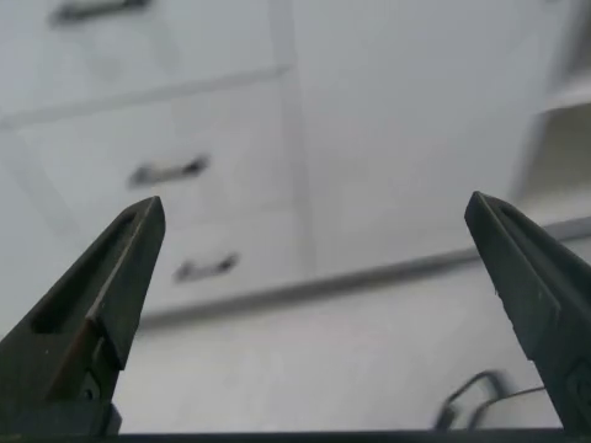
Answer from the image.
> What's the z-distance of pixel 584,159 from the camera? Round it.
about 101 centimeters
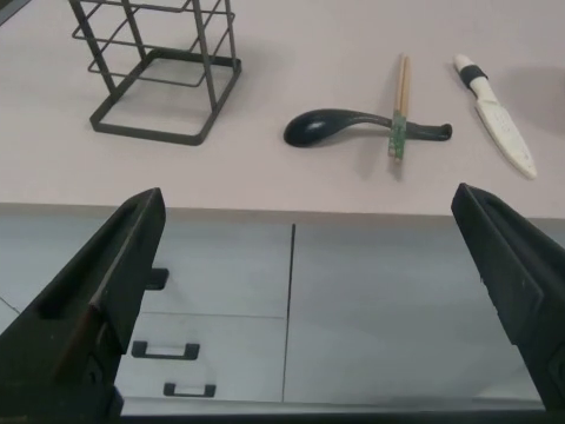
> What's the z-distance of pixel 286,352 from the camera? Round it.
about 62 centimeters
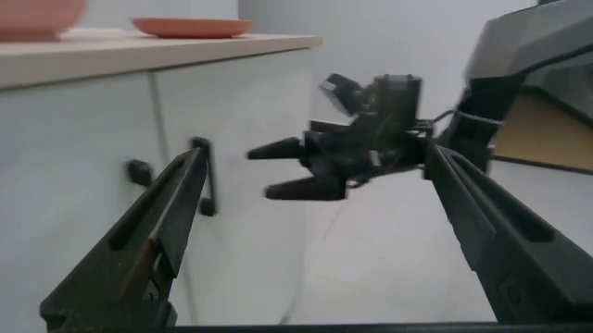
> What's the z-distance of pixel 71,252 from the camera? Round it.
about 28 centimeters
